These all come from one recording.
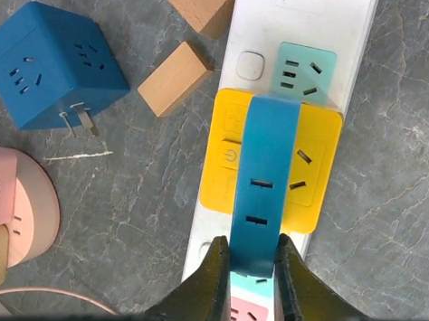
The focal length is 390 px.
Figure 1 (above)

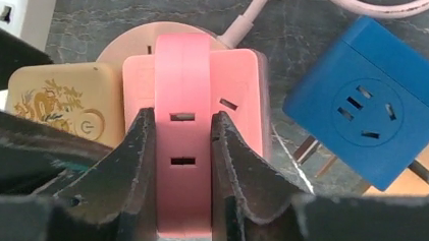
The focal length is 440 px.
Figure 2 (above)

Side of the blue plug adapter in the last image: right.
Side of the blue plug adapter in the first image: left.
